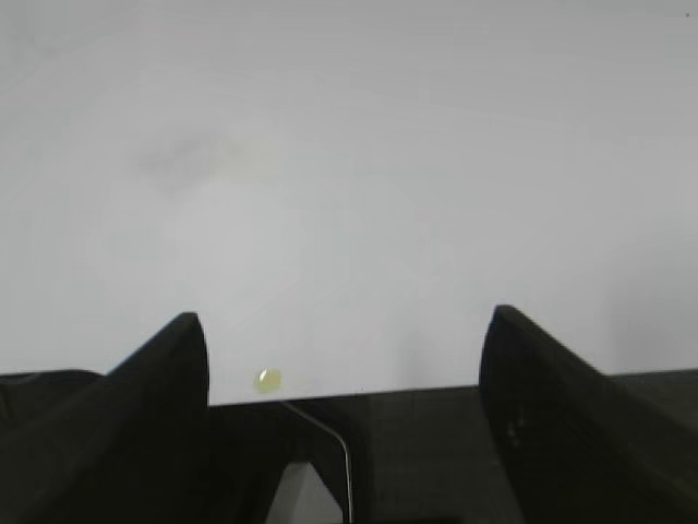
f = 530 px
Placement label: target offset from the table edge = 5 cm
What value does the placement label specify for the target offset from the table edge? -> The label specifies a target offset of 5 cm.
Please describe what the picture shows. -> Two dark gripper fingers extend over a plain, pale surface with a small yellowish spot near its edge, and a dark area with a thin cable lies beyond that edge.
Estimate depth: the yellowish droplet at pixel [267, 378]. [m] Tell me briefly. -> It's about 0.281 m away.
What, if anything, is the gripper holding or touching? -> The gripper does not appear to be holding anything.
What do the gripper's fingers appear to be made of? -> They appear to be made of a dark plastic or rubber material.
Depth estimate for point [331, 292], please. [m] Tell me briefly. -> 0.287 m, roughly.
